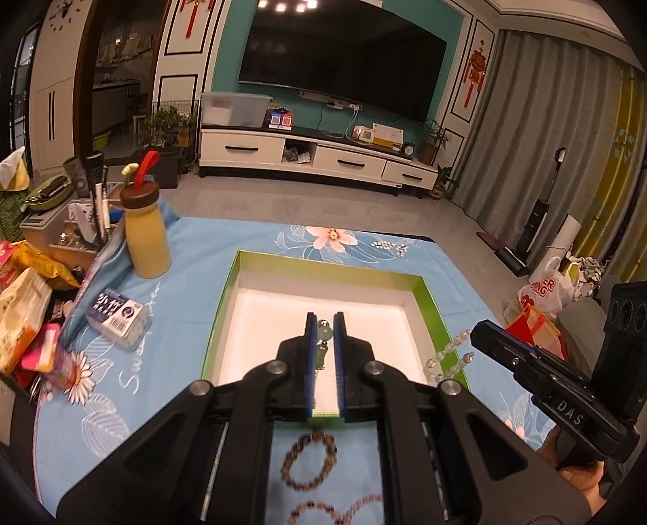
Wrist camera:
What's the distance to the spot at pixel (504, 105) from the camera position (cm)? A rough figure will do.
170
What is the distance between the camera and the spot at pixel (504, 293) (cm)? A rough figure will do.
136
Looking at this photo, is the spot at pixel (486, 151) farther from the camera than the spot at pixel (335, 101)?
Yes.
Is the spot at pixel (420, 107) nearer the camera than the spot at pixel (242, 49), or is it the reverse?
spot at pixel (242, 49)
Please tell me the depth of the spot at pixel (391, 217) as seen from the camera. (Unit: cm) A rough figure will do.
183
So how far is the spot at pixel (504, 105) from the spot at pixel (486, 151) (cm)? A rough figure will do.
60
